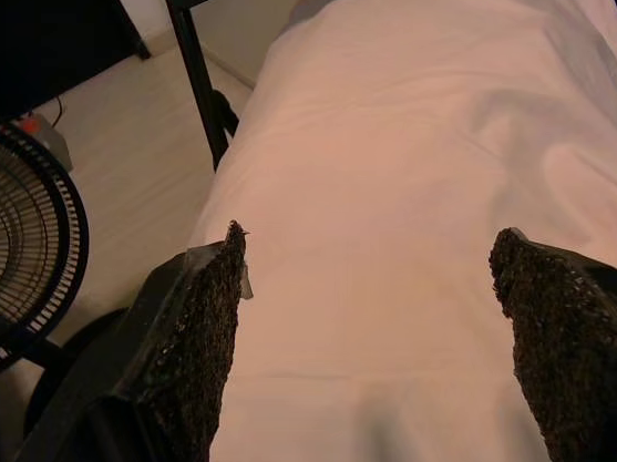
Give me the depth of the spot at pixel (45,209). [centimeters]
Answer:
Around 58.5 centimetres.
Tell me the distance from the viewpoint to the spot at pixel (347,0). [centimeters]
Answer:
Roughly 38.5 centimetres from the viewpoint.
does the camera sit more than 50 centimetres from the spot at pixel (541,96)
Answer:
No
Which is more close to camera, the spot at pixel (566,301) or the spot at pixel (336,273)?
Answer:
The closer one is the spot at pixel (566,301).
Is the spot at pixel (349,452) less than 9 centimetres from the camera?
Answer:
No
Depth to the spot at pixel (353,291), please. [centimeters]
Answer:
Estimated at 21.0 centimetres.
